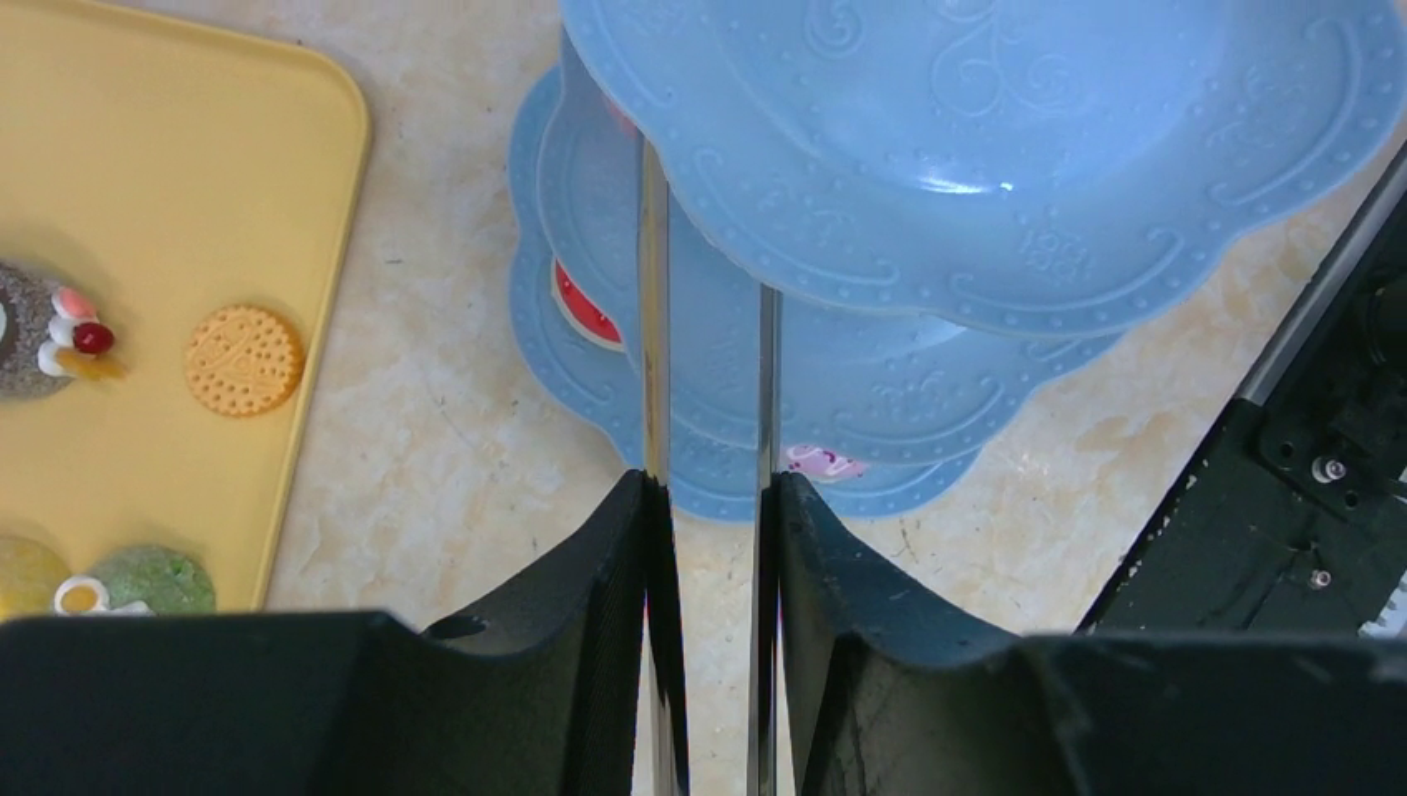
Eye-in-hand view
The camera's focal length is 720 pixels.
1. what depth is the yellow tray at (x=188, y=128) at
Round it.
about 32 centimetres
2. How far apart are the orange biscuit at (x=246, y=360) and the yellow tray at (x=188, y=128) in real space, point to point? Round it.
about 11 centimetres
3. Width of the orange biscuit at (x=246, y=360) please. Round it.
about 5 centimetres
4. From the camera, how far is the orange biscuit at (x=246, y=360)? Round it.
about 30 centimetres
